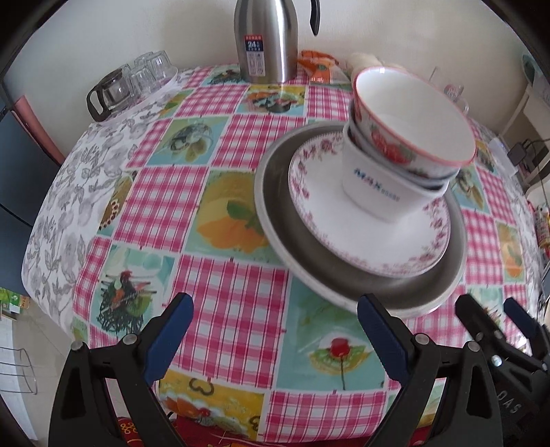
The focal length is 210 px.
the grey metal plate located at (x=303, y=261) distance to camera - 0.149 m
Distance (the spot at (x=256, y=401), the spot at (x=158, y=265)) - 0.182 m
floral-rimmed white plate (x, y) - (x=330, y=227)
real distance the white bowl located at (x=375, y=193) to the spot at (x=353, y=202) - 0.039 m
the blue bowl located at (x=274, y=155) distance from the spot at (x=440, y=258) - can't see any blue bowl
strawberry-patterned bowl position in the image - (x=413, y=113)
